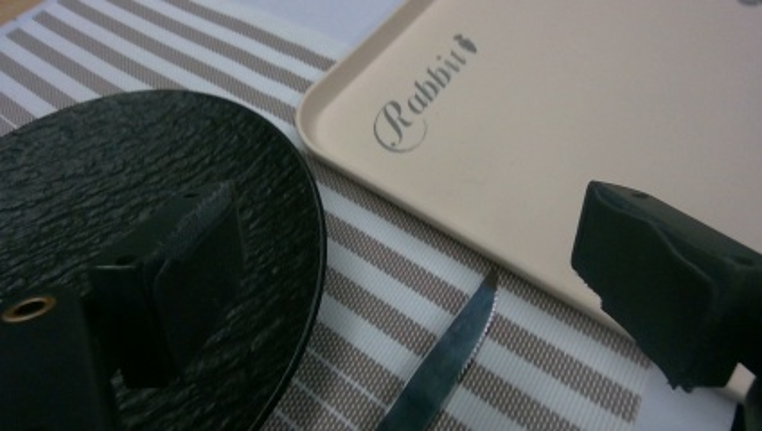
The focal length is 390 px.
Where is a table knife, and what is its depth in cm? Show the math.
Pixel: (446, 358)
Opposite edges: (432, 346), (464, 370)
Apparent size = sqrt((464 - 432)^2 + (370 - 346)^2) = 40 px
True size ≈ 1.5 cm
Distance = focal length * true size / apparent size = 390 * 1.5 / 40 = 14.6 cm
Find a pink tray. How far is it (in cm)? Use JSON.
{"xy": [575, 117], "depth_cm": 21.3}
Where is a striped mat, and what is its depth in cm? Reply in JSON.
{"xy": [540, 360], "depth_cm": 15.5}
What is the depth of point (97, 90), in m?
0.250
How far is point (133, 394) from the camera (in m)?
0.149
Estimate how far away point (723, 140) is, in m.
0.199
